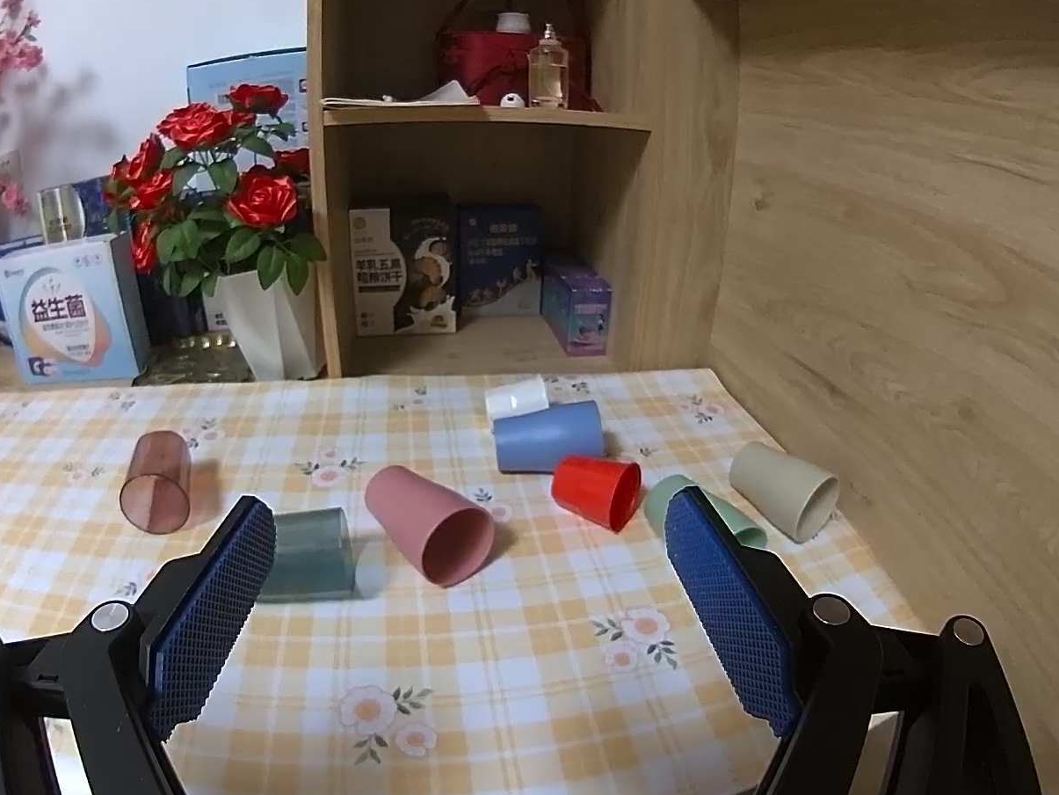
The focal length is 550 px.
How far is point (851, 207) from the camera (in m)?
0.432
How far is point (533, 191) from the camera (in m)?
0.973
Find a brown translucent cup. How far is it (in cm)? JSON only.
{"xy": [155, 497], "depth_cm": 42.6}
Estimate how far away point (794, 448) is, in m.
0.551
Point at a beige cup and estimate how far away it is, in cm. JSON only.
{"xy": [789, 489], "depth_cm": 42.3}
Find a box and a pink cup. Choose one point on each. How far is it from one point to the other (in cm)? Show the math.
Box: pixel (403, 243), depth ≈ 86.3 cm
Pink cup: pixel (432, 524), depth ≈ 38.1 cm
Offset in the image plane ≈ 31.8 cm
Depth offset = 86.3 - 38.1 = 48.2 cm
Total distance = √(offset in the image plane² + depth offset²) = √(31.8² + 48.2²) = 57.7 cm
